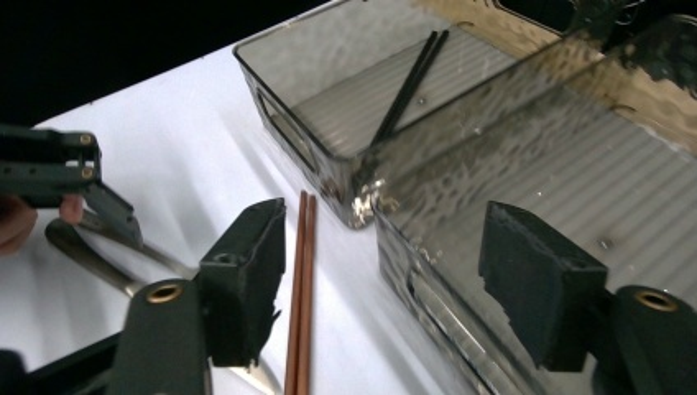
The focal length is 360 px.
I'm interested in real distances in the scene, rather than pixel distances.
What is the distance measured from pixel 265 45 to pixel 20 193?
0.617 feet

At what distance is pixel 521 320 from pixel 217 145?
0.297 metres

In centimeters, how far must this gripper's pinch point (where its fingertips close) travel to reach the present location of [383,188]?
6.7

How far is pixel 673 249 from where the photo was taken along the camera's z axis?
8.70 inches

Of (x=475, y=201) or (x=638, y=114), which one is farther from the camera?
(x=638, y=114)

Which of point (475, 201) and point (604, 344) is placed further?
point (475, 201)

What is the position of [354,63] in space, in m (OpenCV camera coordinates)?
(0.006, -0.131, 0.348)

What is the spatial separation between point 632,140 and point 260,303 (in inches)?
12.45

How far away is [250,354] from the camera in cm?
7.2

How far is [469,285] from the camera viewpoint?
0.221 meters

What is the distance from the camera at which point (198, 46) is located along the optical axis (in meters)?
0.460

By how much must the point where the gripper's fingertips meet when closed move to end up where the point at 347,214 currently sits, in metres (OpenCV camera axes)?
(-0.009, 0.005, 0.128)

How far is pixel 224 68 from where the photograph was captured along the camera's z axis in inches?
15.40

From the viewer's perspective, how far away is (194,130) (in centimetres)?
33.7

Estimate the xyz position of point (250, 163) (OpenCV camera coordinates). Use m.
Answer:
(-0.083, -0.029, 0.305)

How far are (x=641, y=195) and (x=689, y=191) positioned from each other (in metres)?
0.030

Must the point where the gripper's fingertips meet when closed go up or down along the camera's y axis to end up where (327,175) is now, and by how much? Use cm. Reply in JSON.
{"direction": "up", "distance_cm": 2.1}

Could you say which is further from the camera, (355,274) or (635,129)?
(635,129)

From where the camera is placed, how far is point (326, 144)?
1.007 ft

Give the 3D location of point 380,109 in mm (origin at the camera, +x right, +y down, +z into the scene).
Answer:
(29, -80, 324)

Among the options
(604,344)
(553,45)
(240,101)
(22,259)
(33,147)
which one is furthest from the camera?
(240,101)

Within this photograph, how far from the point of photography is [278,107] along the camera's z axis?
0.769ft

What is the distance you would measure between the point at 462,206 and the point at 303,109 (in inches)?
6.81

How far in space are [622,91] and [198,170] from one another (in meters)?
0.353

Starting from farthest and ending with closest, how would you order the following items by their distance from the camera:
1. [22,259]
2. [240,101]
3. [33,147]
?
[240,101], [22,259], [33,147]

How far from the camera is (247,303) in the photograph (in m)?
0.069

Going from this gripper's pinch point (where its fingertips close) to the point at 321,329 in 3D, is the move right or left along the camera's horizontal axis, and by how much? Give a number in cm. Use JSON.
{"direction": "left", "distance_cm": 2.5}
